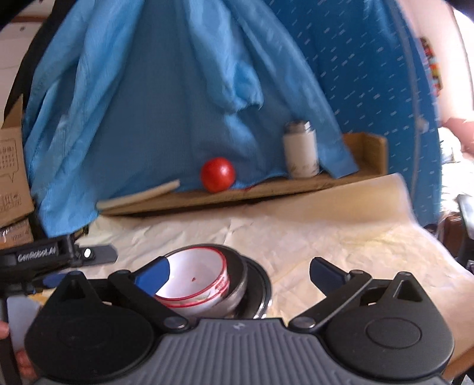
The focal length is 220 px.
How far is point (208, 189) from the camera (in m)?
0.443
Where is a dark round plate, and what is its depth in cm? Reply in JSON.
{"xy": [262, 281], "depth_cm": 24.0}
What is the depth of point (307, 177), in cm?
41.8
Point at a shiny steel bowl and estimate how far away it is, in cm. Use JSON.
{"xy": [238, 285], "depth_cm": 20.2}
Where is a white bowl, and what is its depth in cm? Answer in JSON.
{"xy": [195, 272], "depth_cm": 23.3}
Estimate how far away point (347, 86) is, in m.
0.391
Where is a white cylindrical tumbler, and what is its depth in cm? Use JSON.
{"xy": [300, 155], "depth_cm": 40.6}
